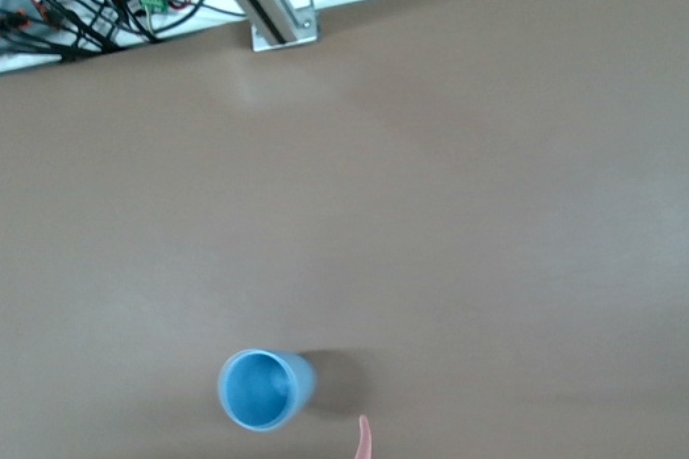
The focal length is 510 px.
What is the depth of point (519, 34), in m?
0.56
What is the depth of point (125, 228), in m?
0.64
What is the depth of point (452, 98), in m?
0.57
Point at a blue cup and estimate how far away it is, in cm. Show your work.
Position in the image: (265, 387)
Endpoints: (218, 390), (314, 390)
Size in pixels = 314 − 218 = 96 px
Physical size ≈ 10.0 cm
Distance = focal length × physical size / size in pixels = 510 × 10.0 / 96 = 53.1 cm
